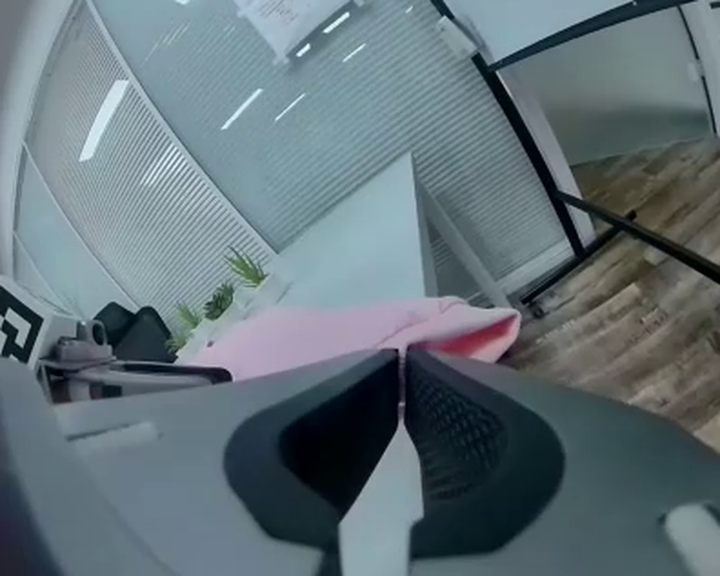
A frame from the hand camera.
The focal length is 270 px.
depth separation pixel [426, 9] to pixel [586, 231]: 34.9 cm.
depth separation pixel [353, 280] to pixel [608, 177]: 64.5 cm.
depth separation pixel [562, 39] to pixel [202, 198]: 81.3 cm.
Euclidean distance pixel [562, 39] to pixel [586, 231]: 92.7 cm.
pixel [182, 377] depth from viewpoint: 18.7 cm.
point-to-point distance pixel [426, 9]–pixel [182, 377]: 100.7 cm.
